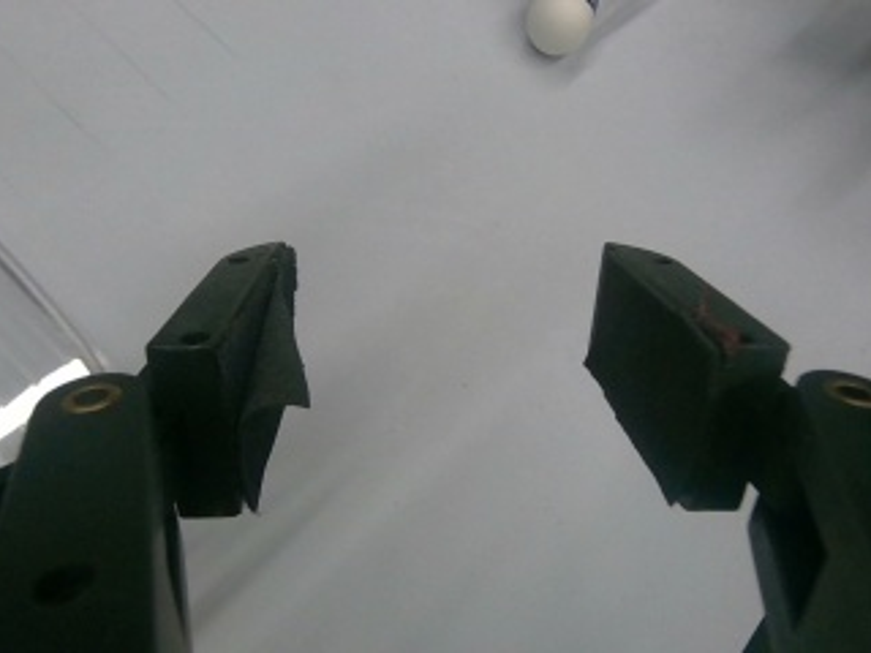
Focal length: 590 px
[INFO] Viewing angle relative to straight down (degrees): 20
